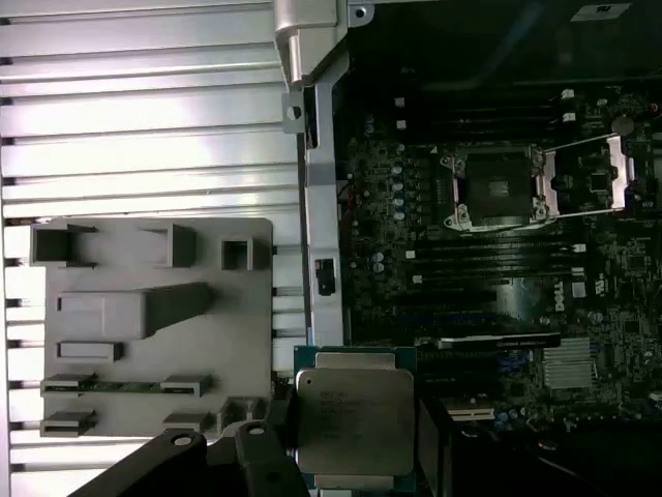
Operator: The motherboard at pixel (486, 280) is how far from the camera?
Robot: ~36.6 cm
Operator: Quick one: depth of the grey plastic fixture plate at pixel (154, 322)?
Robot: ~26.2 cm
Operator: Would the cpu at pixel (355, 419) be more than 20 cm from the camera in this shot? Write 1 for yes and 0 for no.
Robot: 0
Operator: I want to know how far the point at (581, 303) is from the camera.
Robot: ~36.5 cm
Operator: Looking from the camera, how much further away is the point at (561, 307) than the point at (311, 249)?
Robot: ~14.4 cm
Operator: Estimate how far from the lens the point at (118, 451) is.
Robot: ~38.9 cm
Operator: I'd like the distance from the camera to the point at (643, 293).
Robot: ~36.4 cm
